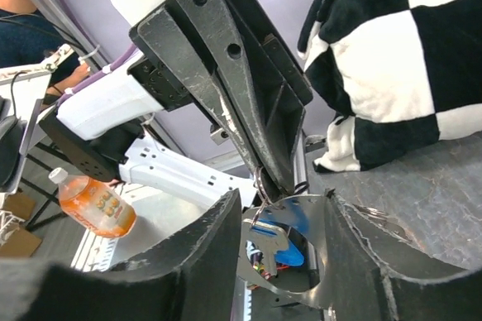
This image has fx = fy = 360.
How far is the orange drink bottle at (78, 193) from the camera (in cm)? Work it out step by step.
Real size ≈ 20.1 cm
Edges: (49, 174), (130, 229)
Apparent size = √((130 - 49)² + (229 - 174)²) = 98 px
Distance = focal length × real size / apparent size = 360 × 20.1 / 98 = 73.8 cm
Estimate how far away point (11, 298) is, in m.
0.03
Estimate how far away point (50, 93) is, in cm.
49.8
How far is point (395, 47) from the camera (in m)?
0.52
